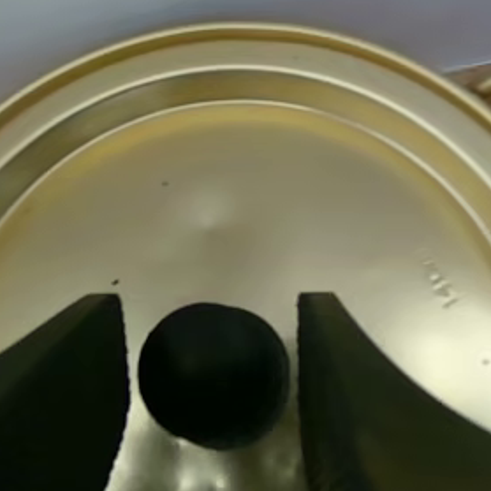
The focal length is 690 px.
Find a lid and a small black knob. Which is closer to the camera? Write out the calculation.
Lid: at (243, 166), depth ≈ 16.4 cm
Small black knob: at (212, 359), depth ≈ 11.6 cm
Depths: 11.6 < 16.4
Closer: small black knob
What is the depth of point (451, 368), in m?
0.148
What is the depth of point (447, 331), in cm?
15.1
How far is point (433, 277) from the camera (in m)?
0.155
